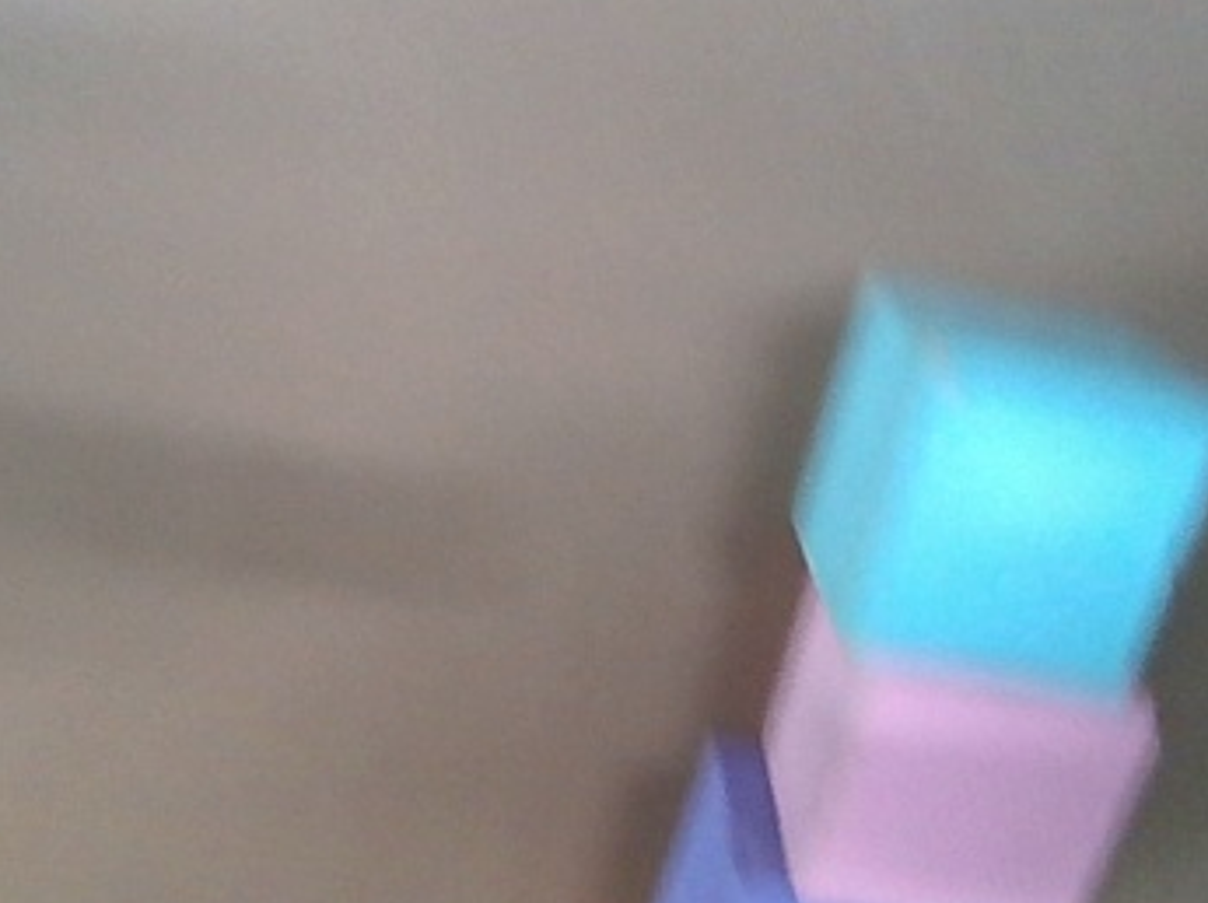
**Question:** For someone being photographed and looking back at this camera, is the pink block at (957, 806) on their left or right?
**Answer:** left

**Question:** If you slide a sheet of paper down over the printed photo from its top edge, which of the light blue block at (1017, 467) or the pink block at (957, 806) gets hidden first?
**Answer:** the light blue block

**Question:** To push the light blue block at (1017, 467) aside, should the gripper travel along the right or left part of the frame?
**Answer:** right

